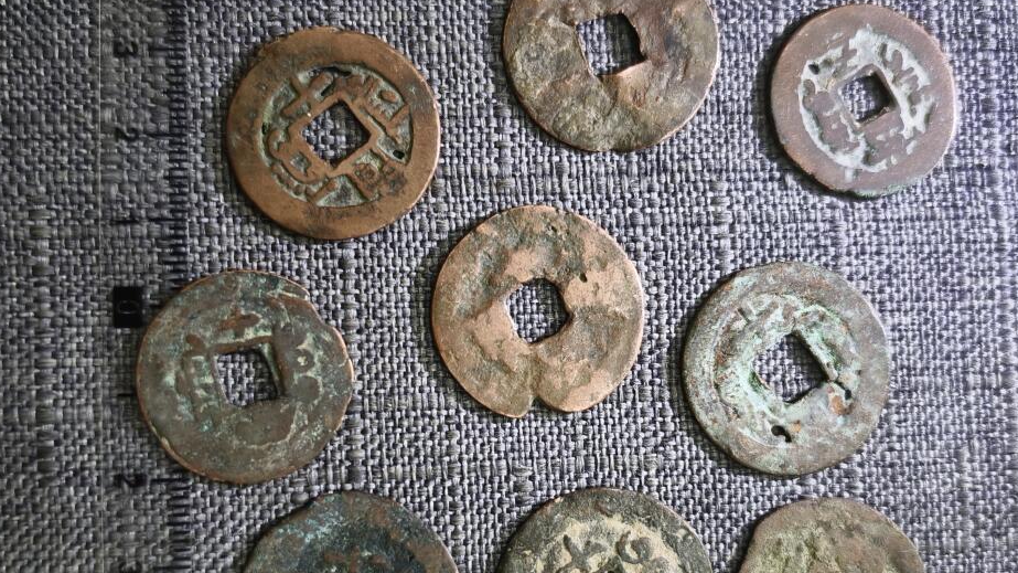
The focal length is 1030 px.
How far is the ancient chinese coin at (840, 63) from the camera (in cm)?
12.9
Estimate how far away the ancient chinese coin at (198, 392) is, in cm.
11.9
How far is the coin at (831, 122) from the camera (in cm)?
12.9
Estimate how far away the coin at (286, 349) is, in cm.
11.9
